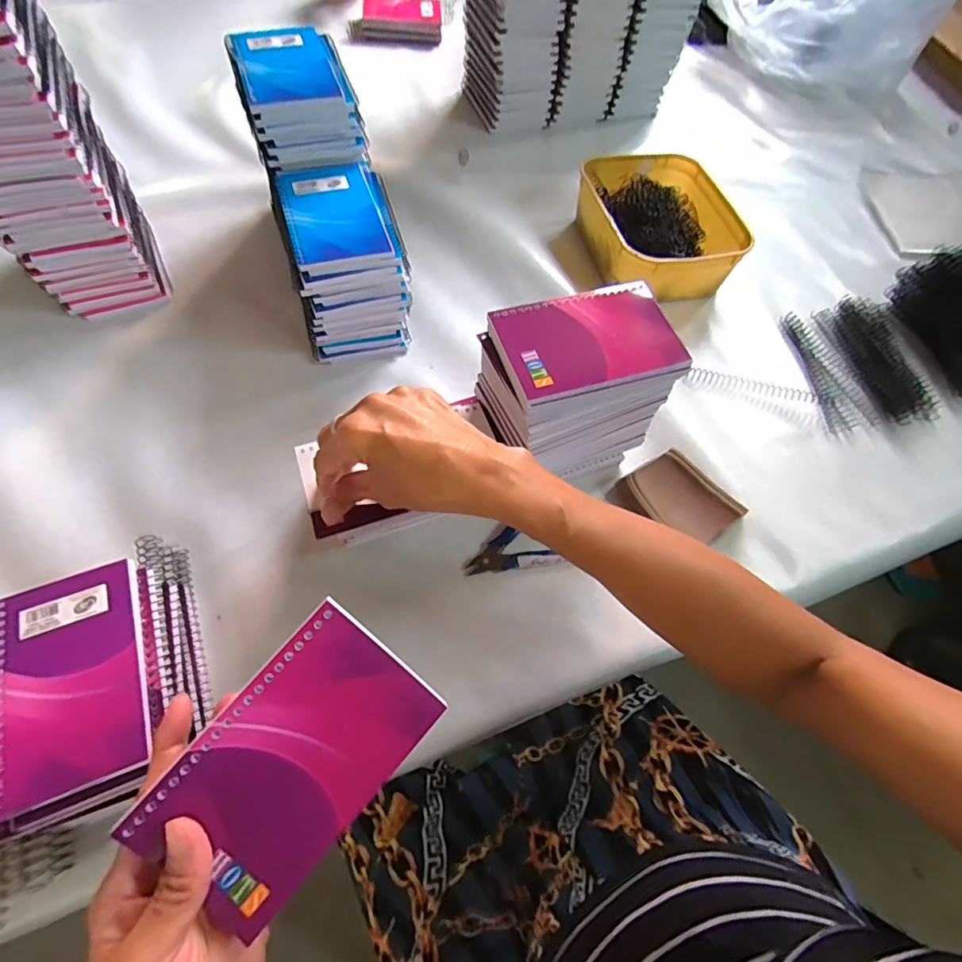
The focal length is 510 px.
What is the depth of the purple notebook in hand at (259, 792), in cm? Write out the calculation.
Endpoints: (411, 671), (206, 913)
True size ≈ 14.8 cm
Apparent size = sqrt((411 - 206)^2 + (913 - 671)^2) = 317 px
Depth = focal length * true size / apparent size = 510 * 14.8 / 317 = 23.8 cm
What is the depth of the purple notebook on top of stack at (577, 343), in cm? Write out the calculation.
Endpoints: (506, 370), (664, 315)
True size ≈ 12.0 cm
Apparent size = sqrt((664 - 506)^2 + (370 - 315)^2) = 167 px
Depth = focal length * true size / apparent size = 510 * 12.0 / 167 = 36.6 cm
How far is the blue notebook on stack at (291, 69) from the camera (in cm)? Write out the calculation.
Endpoints: (226, 35), (355, 109)
True size ≈ 13.5 cm
Apparent size = sqrt((355 - 226)^2 + (109 - 35)^2) = 149 px
Depth = focal length * true size / apparent size = 510 * 13.5 / 149 = 46.2 cm
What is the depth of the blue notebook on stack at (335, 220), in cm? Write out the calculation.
Endpoints: (283, 228), (381, 209)
True size ≈ 8.9 cm
Apparent size = sqrt((381 - 283)^2 + (228 - 209)^2) = 100 px
Depth = focal length * true size / apparent size = 510 * 8.9 / 100 = 45.4 cm
